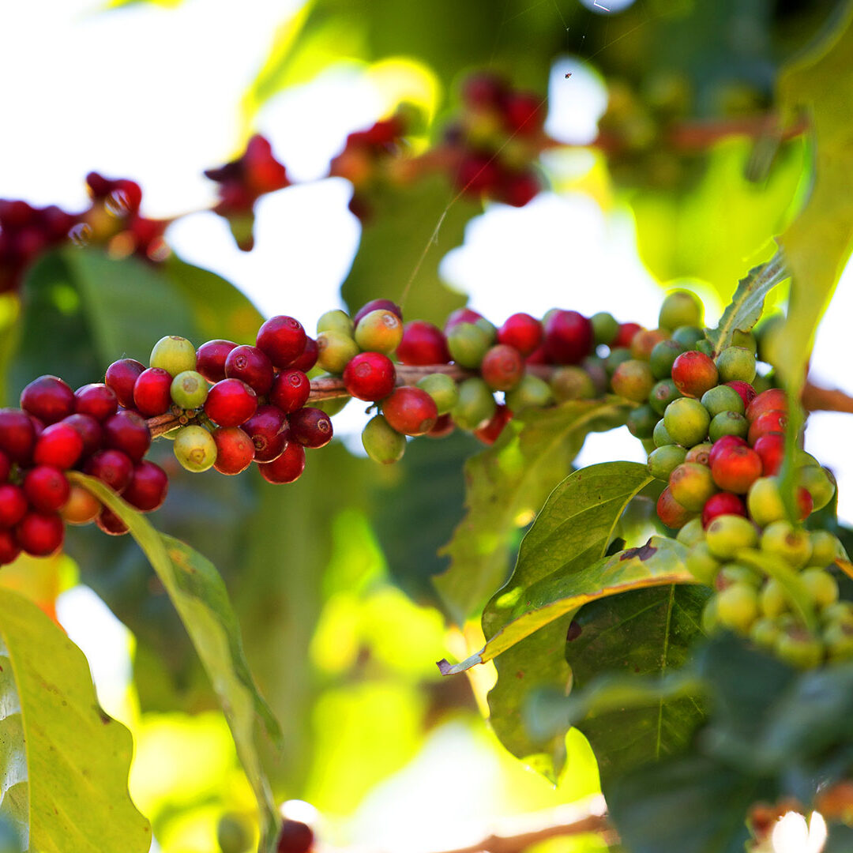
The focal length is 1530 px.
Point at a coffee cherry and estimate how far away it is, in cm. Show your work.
Position in the image: (267, 433)
Edges: (267, 405), (268, 461)
Span in pixels = sqrt((268 - 267)**2 + (461 - 405)**2) = 56 px
True span ~ 1.5 cm
Distance = focal length * true span / span in pixels = 1530 * 1.5 / 56 = 41.0 cm
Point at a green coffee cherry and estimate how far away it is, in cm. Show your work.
Position in the image: (382, 441)
Edges: (368, 422), (396, 461)
Span in pixels = sqrt((396 - 368)**2 + (461 - 422)**2) = 48 px
True span ~ 1.4 cm
Distance = focal length * true span / span in pixels = 1530 * 1.4 / 48 = 44.6 cm
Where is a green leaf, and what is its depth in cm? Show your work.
Position in the image: (513, 493)
Edges: (441, 599), (578, 401)
Span in pixels = sqrt((578 - 441)**2 + (599 - 401)**2) = 241 px
True span ~ 7.9 cm
Distance = focal length * true span / span in pixels = 1530 * 7.9 / 241 = 50.2 cm
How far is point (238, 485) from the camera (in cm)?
60.0
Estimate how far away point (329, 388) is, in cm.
42.6
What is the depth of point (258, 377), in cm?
40.0
